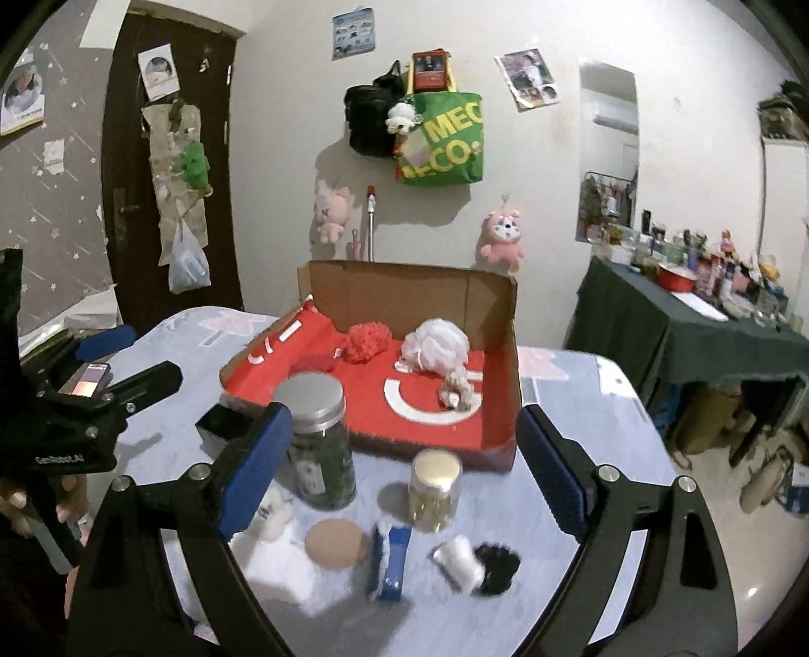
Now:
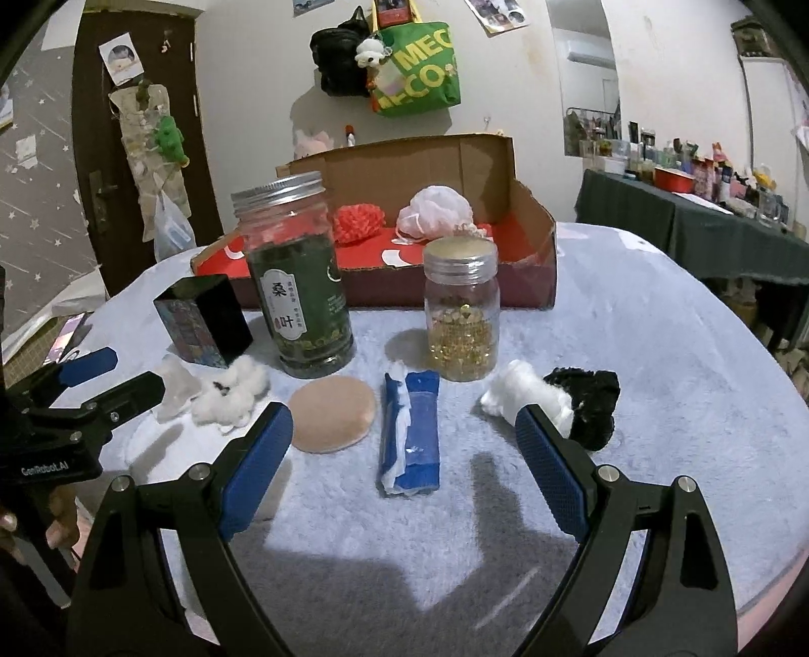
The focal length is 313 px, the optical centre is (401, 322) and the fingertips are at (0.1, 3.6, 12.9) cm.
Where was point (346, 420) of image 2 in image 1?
[348, 554]
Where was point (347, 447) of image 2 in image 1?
[348, 569]
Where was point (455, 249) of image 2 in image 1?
[433, 474]
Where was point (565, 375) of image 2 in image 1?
[486, 554]
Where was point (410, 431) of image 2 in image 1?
[387, 570]
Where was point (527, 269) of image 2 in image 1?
[492, 455]
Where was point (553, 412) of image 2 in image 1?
[470, 577]
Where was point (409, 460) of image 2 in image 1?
[384, 587]
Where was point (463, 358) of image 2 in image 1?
[430, 515]
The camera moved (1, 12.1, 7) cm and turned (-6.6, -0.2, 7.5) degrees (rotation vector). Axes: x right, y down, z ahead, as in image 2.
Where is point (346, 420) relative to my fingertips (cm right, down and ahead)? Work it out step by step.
Match in image 1: (348, 554)
Lens distortion: too large to triangulate
Depth ≈ 15.5 cm
Right of the camera ≈ -2.9 cm
Down from the camera ≈ 5.1 cm
From the fingertips = (right, down, depth) - fingertips = (-2.9, 5.1, 15.5) - (0.1, 3.6, 12.9) = (-3.0, 1.5, 2.6) cm
Would the fingertips close on that exact spot? no
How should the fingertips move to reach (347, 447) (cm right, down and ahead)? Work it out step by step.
Match in image 1: (348, 569)
Lens distortion: too large to triangulate
Depth ≈ 14.9 cm
Right of the camera ≈ -2.8 cm
Down from the camera ≈ 6.4 cm
From the fingertips = (right, down, depth) - fingertips = (-2.8, 6.4, 14.9) - (0.1, 3.6, 12.9) = (-2.9, 2.8, 2.0) cm
Would the fingertips close on that exact spot? no
